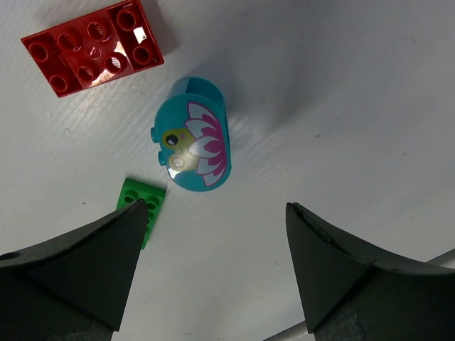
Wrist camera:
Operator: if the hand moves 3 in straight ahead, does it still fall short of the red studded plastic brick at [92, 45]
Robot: No
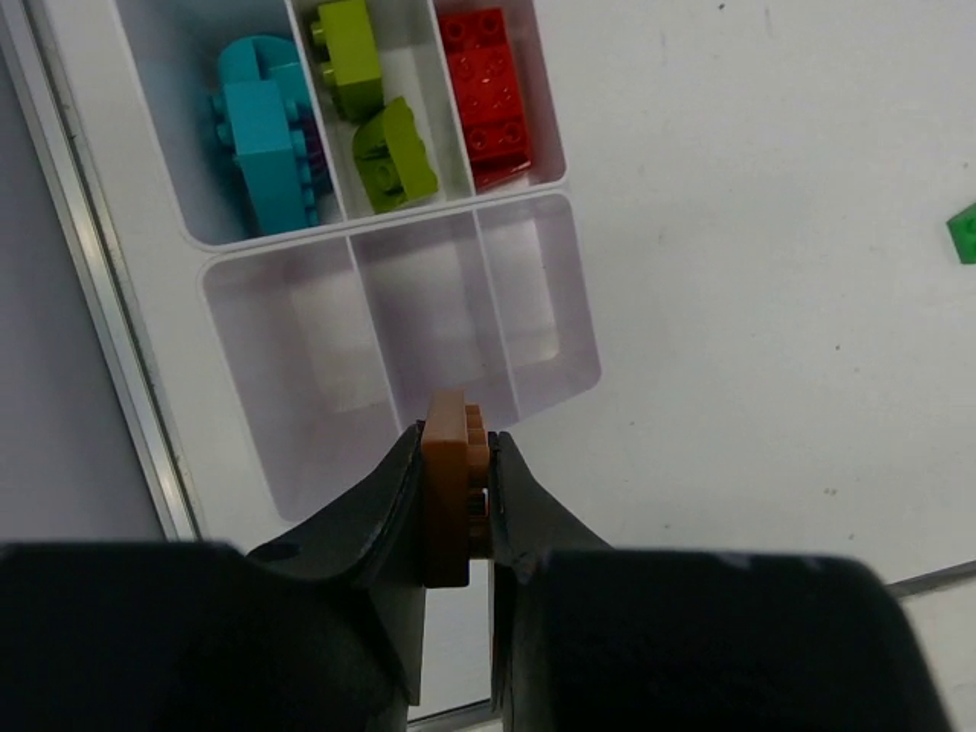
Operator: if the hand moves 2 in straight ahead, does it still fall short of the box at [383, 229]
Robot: Yes
